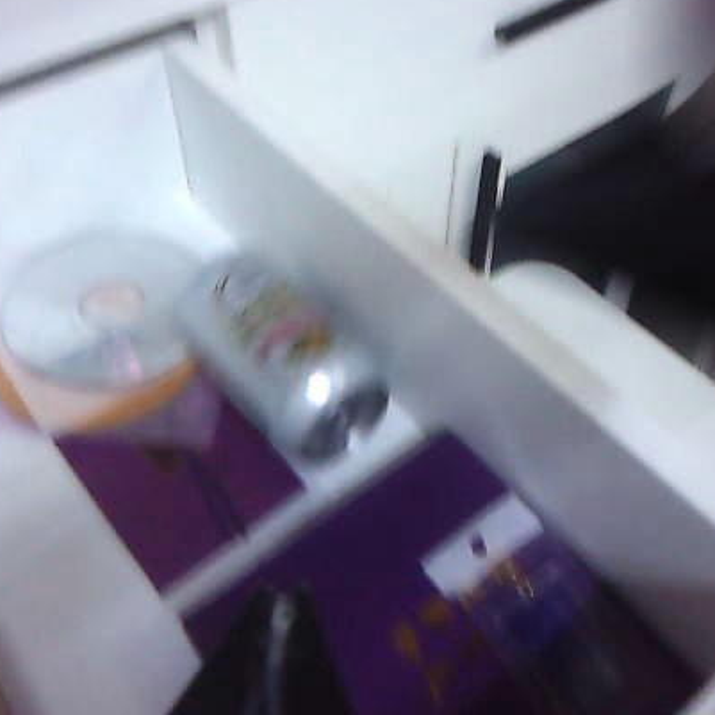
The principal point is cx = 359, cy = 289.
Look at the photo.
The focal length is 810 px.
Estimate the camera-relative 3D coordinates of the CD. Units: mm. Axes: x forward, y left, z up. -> (457, 155, -16)
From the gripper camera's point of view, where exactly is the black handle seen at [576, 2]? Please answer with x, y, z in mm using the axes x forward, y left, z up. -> (643, -172, 227)
